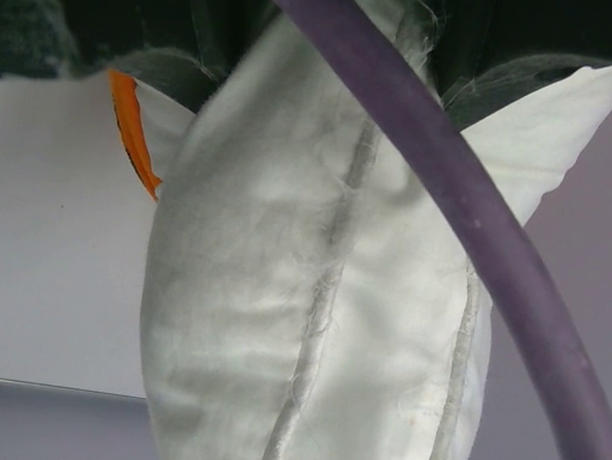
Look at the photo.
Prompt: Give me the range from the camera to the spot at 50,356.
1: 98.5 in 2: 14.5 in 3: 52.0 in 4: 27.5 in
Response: 4

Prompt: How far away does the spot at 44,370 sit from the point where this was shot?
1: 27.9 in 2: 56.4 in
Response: 1

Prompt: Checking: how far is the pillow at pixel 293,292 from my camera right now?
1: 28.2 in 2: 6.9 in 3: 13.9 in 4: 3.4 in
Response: 4

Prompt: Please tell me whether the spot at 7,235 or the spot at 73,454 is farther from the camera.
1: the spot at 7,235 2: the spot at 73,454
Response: 2

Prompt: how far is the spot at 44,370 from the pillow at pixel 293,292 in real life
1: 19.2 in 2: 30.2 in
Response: 2

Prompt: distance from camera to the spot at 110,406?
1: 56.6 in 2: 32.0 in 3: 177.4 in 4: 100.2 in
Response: 2

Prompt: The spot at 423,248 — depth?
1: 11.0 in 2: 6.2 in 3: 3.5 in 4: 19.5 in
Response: 3

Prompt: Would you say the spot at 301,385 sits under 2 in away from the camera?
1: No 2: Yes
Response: 1

